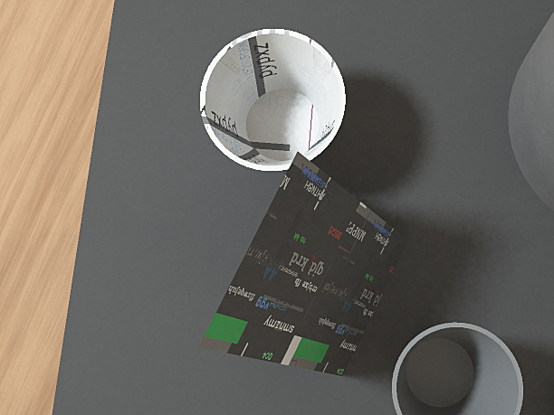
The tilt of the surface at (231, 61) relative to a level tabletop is 80 degrees.
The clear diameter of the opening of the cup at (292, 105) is 5.5cm.
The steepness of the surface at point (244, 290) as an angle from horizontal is 67 degrees.
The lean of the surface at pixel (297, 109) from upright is 90 degrees.
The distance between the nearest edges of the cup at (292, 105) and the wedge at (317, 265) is 0.6cm.
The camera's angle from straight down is 8 degrees.
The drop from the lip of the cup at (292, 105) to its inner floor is 5.1cm.
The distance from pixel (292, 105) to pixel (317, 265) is 10.2cm.
